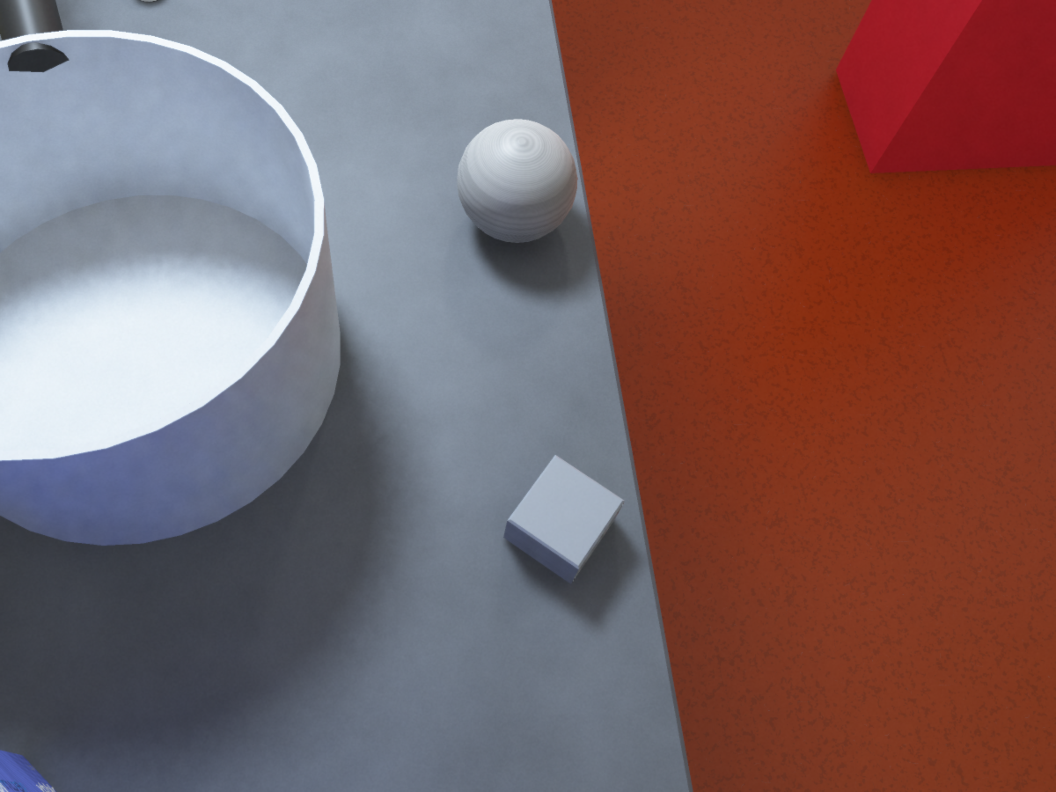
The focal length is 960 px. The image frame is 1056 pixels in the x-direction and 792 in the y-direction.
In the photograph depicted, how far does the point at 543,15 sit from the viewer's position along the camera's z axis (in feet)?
1.660

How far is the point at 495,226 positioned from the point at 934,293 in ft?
4.057

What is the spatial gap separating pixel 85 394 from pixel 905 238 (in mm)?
1387

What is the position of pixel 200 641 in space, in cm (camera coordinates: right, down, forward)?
(-12.1, 9.1, 35.4)

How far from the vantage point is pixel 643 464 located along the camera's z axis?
1.304 meters

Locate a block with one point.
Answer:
(562,518)

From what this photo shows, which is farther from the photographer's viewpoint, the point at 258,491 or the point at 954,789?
the point at 954,789

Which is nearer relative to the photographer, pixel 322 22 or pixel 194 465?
pixel 194 465

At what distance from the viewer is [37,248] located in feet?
1.359

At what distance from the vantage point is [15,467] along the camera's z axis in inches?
11.25

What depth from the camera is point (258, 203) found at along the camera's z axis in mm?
417

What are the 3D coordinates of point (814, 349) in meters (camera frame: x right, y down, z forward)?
(0.421, -0.068, 1.406)

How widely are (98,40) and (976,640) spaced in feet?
4.061

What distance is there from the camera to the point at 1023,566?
1290mm

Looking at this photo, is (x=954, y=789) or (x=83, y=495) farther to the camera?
(x=954, y=789)

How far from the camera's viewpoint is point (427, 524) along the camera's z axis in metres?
0.381

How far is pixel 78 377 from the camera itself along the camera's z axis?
391mm

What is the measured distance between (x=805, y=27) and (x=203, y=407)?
65.02 inches
